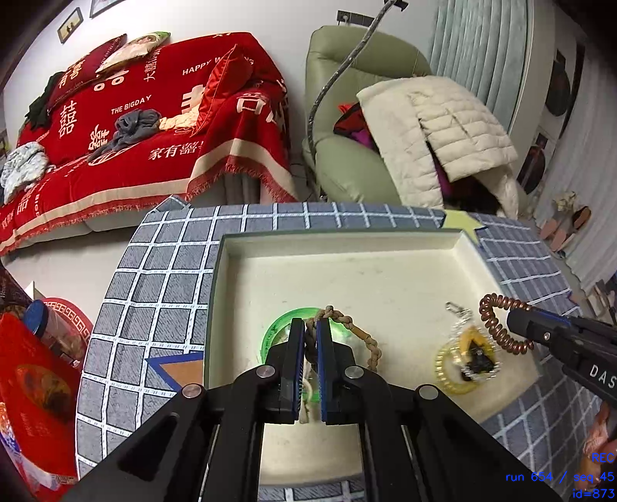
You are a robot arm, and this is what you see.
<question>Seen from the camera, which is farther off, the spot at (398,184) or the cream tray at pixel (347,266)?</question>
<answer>The spot at (398,184).</answer>
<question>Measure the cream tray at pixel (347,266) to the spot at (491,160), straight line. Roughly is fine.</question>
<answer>20 inches.</answer>
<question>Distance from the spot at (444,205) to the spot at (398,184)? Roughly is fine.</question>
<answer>5 inches.</answer>
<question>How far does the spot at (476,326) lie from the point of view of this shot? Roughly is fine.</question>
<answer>7 inches.</answer>
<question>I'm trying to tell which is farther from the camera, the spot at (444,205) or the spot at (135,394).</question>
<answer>The spot at (444,205).</answer>
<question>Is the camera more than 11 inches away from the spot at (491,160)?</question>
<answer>Yep.</answer>
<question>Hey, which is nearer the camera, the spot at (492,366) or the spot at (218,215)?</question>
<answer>The spot at (492,366).</answer>
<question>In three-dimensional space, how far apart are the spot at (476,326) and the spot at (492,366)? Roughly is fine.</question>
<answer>2 inches.</answer>
